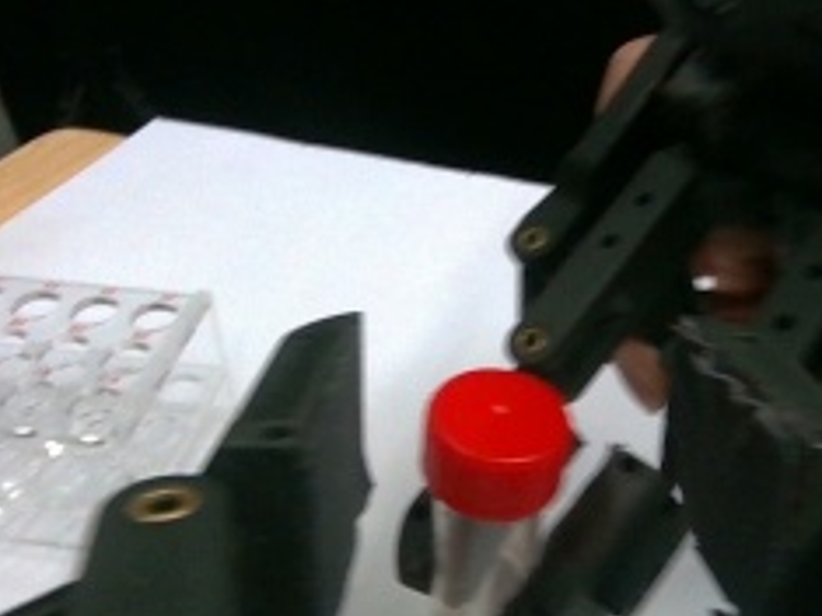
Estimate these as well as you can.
Operator: Check whether the width of the red cap is under 3 cm. Write 1 for yes and 0 for no.
Robot: 1
